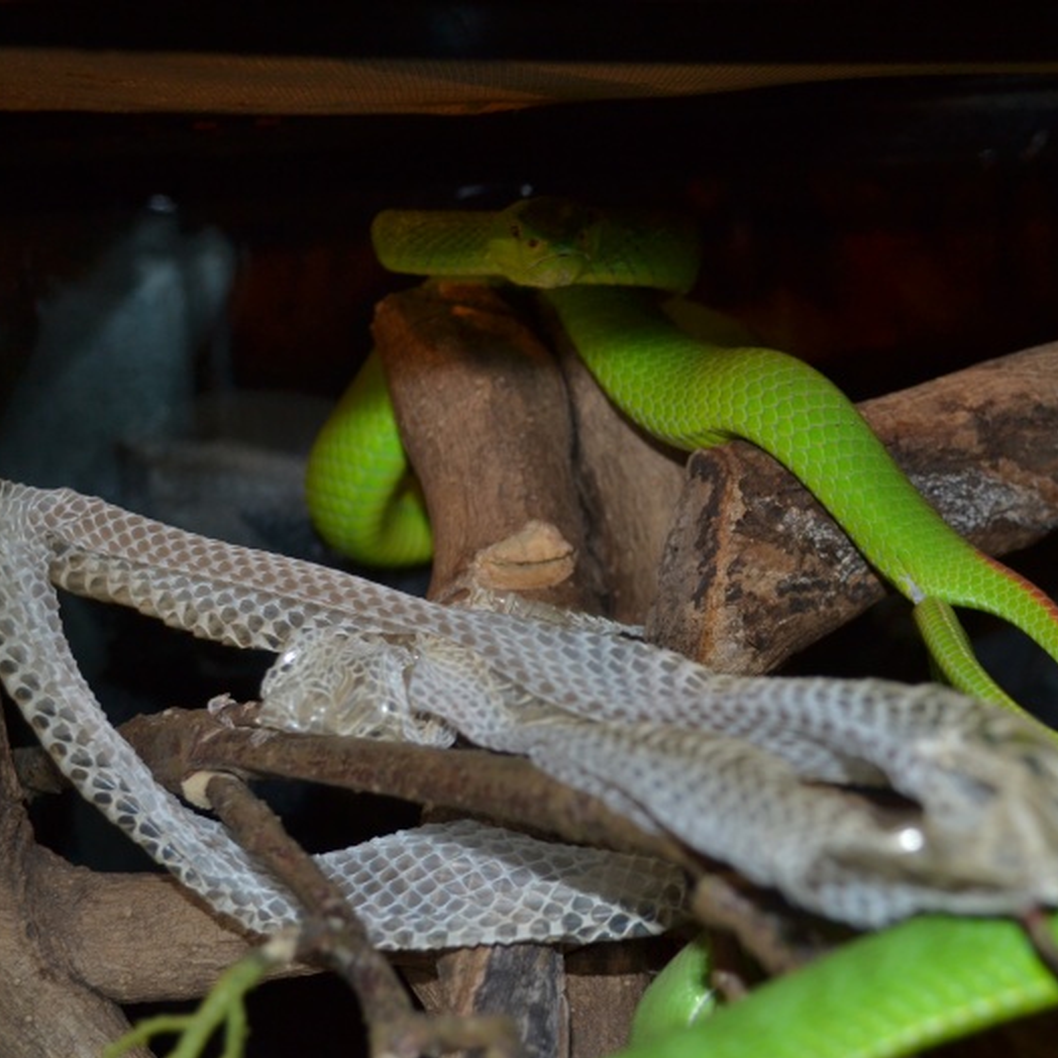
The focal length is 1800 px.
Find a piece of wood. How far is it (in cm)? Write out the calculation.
Location: (483, 437)
Opposite edges: (427, 287), (552, 602)
Span in the image = sqrt((552 - 427)**2 + (602 - 287)**2) = 339 px
Physical span ~ 6.0 cm
Depth = focal length * physical span / span in the image = 1800 * 6.0 / 339 = 31.9 cm
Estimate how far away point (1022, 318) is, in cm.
33.7
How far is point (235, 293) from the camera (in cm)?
35.0
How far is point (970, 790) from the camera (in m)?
0.180
